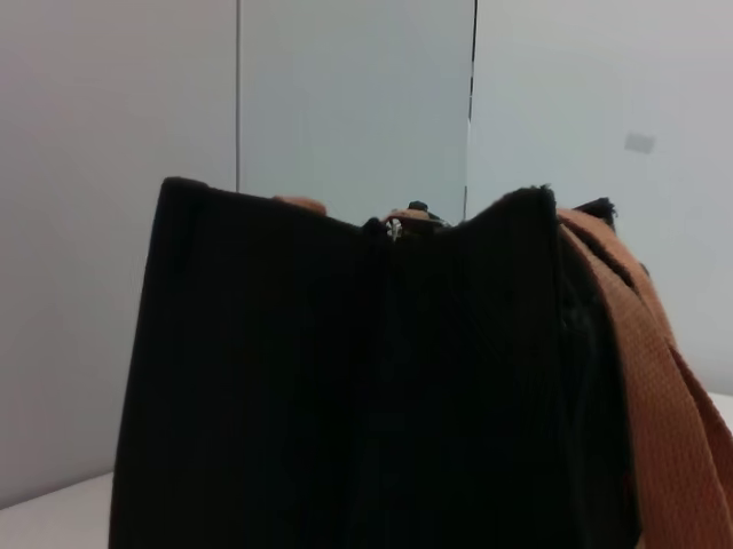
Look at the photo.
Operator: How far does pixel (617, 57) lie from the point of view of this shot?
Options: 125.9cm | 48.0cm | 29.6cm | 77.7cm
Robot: 77.7cm
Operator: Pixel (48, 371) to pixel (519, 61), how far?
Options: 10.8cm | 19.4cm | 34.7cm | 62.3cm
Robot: 62.3cm
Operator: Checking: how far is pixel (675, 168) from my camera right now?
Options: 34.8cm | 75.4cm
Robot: 75.4cm
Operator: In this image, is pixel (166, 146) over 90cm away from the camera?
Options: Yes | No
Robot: No
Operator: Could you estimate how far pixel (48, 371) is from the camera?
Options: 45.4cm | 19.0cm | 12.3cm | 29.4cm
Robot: 45.4cm
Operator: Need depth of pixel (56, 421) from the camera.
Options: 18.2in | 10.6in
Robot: 18.2in
